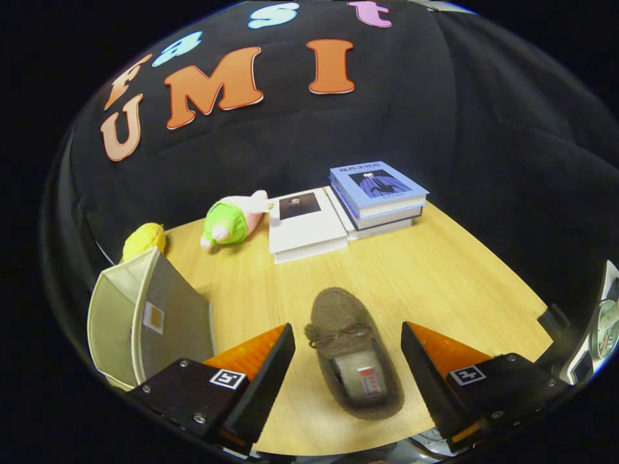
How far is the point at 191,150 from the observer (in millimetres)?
625

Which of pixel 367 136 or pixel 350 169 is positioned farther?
pixel 367 136

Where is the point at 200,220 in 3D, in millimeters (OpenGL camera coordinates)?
(-401, 52, -697)

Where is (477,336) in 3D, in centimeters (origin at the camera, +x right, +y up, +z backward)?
(24.8, -18.5, -20.7)

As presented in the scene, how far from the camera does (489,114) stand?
0.453 meters

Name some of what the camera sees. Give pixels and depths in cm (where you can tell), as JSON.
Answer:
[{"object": "wooden table", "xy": [444, 270], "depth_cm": 34.1}, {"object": "storage box", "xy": [147, 319]}, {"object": "brown shoe", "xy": [351, 351], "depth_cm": 19.1}]

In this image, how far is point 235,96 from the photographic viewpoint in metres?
0.543

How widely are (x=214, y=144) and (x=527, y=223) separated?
1.234 m

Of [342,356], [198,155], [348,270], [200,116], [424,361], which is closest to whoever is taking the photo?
[424,361]

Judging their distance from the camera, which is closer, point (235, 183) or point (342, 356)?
point (342, 356)

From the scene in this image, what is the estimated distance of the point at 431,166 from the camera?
768 millimetres

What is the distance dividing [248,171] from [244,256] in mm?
407

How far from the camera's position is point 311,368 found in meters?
0.238

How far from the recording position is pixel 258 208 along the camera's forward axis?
468 mm

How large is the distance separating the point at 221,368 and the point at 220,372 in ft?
0.041

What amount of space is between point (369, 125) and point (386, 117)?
83mm

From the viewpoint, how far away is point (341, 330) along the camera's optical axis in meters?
0.216

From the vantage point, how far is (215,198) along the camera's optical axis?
758 mm
